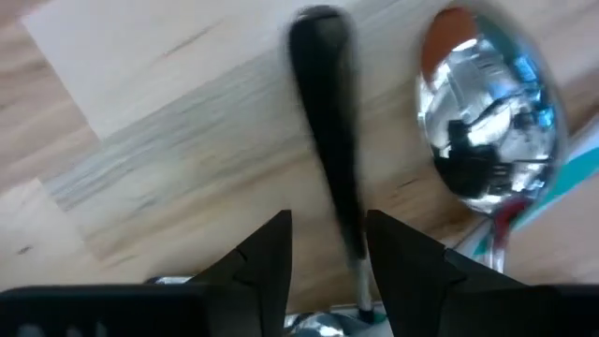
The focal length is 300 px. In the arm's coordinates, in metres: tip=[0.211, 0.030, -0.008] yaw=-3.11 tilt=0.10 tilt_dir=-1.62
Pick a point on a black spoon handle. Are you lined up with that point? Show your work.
Black spoon handle: pixel (327, 160)
Spot straight below the gripper: (329, 219)
Offset right in the picture ≈ -0.001 m
Offset up in the picture ≈ 0.023 m
Picture right, in the arm's axes = (cos(yaw), sin(yaw)) = (cos(-3.11), sin(-3.11)) = (-1.000, -0.032)
Picture up, in the arm's axes = (-sin(yaw), cos(yaw)) = (0.032, -1.000)
Move = offset right × picture right + offset up × picture up = -0.001 × (-1.000, -0.032) + 0.023 × (0.032, -1.000) = (0.002, -0.023) m
New position = tip + move = (0.211, 0.030) + (0.002, -0.023) = (0.213, 0.007) m
Distance to move = √(0.002² + (-0.023)²) = 0.023 m
Lined up (within 0.02 m)? 0.023 ≥ 0.02, so no
